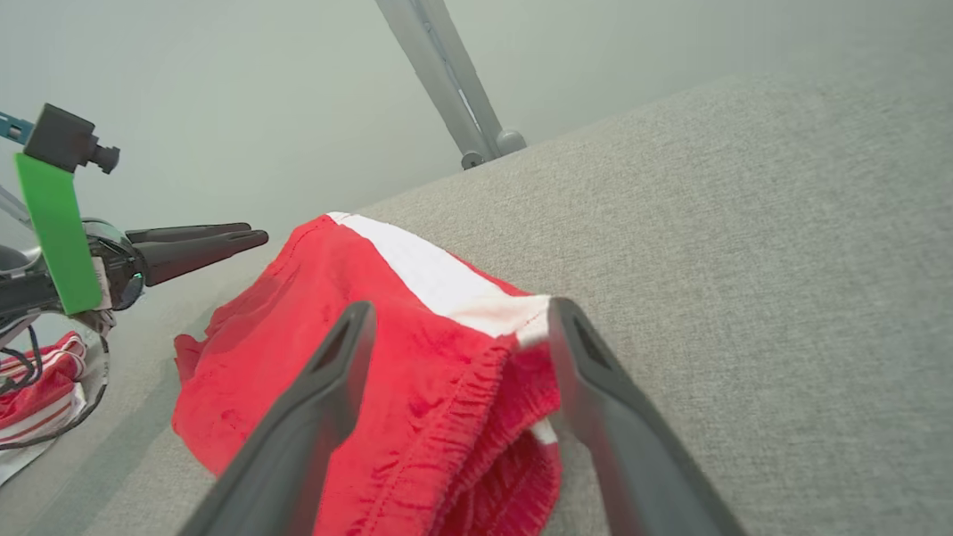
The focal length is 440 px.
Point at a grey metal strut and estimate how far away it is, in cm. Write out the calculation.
Pixel: (446, 74)
Edge pixels: (412, 66), (461, 40)
Size in the image = sqrt((461 - 412)^2 + (66 - 40)^2) = 55 px
Actual size: about 6.6 cm
Distance = focal length * actual size / size in the image = 440 * 6.6 / 55 = 52.8 cm
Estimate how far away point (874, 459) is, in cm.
11.6
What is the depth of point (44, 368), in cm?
39.0
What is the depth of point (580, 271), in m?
0.21
